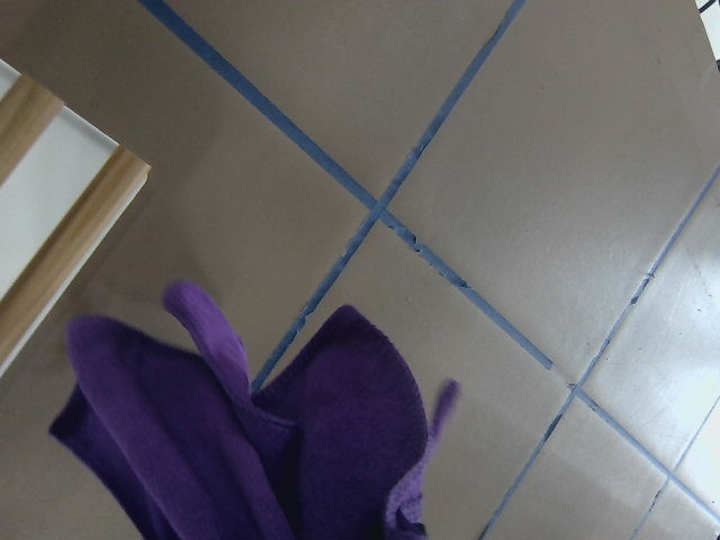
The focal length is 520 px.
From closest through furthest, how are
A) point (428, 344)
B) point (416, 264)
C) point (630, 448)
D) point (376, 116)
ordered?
point (376, 116) → point (416, 264) → point (428, 344) → point (630, 448)

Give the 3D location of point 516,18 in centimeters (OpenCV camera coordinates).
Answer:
(13.1, -21.3, 43.8)

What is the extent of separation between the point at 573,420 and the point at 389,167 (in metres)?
0.45

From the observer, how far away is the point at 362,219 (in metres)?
0.41

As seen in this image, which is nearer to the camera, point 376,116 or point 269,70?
point 269,70

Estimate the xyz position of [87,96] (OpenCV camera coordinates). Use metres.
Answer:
(-0.154, -0.100, 0.294)

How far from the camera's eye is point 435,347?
50.0cm

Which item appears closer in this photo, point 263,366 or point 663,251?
point 263,366

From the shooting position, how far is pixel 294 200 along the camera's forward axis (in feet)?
1.24

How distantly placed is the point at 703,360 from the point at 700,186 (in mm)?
316

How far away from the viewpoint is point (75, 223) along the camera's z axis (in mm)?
218

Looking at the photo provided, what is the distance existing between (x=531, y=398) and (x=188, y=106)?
0.49 metres

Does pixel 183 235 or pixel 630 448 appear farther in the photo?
pixel 630 448

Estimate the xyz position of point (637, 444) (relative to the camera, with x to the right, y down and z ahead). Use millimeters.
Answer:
(418, 260, 789)

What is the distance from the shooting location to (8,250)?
0.29 m

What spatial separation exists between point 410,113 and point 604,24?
0.24 metres

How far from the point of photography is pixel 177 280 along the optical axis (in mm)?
351

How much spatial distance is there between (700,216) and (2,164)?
77.2cm

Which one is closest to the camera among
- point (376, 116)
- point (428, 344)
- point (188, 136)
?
point (188, 136)

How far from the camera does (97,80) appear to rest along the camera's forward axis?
0.966 ft

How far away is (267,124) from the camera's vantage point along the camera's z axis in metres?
0.35

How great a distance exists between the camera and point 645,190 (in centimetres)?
60.7

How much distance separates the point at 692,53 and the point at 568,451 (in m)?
0.50
